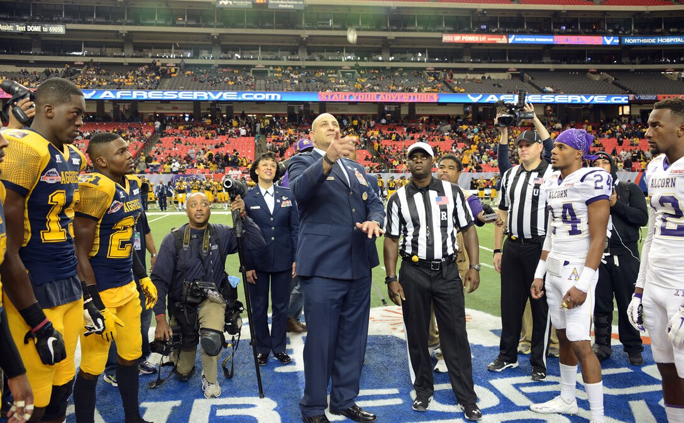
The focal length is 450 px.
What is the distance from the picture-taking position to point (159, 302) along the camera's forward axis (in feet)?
12.7

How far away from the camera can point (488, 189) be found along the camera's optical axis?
25.3 metres

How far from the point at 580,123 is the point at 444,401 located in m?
44.6

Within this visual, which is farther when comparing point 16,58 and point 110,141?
point 16,58

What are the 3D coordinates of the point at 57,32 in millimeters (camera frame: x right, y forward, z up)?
(-25344, 39812, 15934)

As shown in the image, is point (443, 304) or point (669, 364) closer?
point (669, 364)

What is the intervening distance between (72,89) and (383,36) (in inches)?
1758

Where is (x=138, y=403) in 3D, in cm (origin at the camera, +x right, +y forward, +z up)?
(-161, 353, -151)

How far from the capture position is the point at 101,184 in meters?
3.08

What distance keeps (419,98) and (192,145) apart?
19.2 metres

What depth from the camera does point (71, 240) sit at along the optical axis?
107 inches

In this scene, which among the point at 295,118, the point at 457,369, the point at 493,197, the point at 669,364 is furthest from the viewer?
the point at 295,118

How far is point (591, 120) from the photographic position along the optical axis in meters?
42.2

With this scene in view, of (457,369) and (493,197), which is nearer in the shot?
(457,369)

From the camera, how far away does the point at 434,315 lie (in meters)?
4.94

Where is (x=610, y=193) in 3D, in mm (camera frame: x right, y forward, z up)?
(1965, 3268, 131)

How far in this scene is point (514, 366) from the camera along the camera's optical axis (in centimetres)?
436

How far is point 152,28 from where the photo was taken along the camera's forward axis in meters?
41.5

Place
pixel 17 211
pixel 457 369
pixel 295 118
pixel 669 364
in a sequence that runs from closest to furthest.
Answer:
pixel 17 211, pixel 669 364, pixel 457 369, pixel 295 118

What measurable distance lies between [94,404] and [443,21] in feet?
160

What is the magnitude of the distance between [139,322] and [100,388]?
1.26 m

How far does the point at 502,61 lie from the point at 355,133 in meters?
18.7

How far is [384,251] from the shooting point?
3934mm
